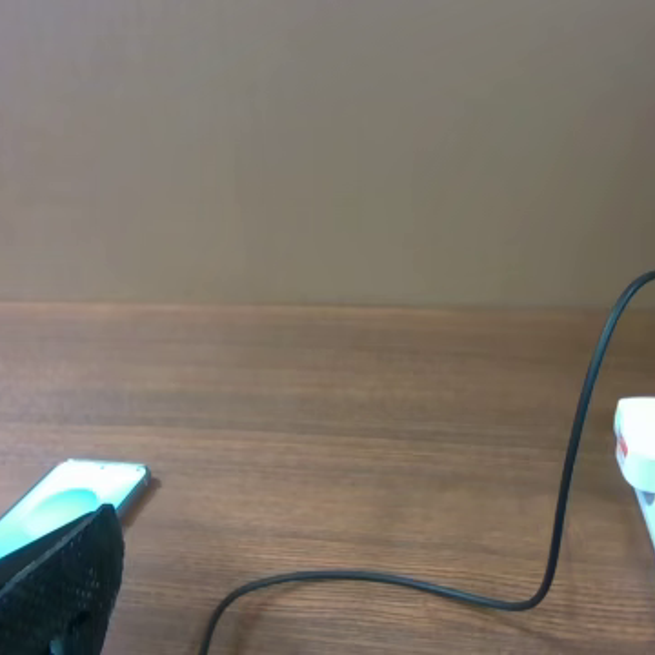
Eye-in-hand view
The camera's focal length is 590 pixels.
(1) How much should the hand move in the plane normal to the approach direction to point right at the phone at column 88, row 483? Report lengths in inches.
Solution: left 8.1 inches, down 7.0 inches
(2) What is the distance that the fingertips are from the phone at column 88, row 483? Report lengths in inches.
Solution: 13.9 inches
